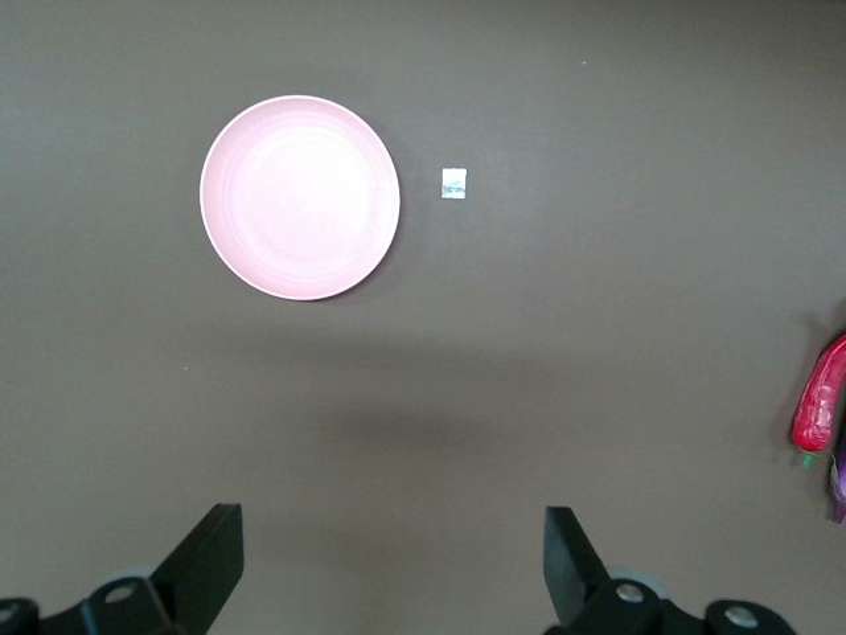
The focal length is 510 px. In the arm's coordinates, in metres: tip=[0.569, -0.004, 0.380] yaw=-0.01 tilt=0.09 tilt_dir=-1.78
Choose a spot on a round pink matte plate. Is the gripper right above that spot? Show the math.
Round pink matte plate: at (298, 184)
Spot straight below the gripper: (423, 319)
Gap right in the picture ≈ -0.124 m
Gap up in the picture ≈ 0.142 m
Picture right, in the arm's axes = (cos(yaw), sin(yaw)) = (cos(-0.01), sin(-0.01)) = (1.000, -0.010)
Picture up, in the arm's axes = (-sin(yaw), cos(yaw)) = (0.010, 1.000)
Move = gap right × picture right + gap up × picture up = -0.124 × (1.000, -0.010) + 0.142 × (0.010, 1.000) = (-0.123, 0.143) m
New position = tip + move = (0.569, -0.004) + (-0.123, 0.143) = (0.446, 0.139) m
Distance to move = √((-0.123)² + 0.143²) = 0.189 m
Lined up (within 0.02 m)? 0.189 ≥ 0.02, so no
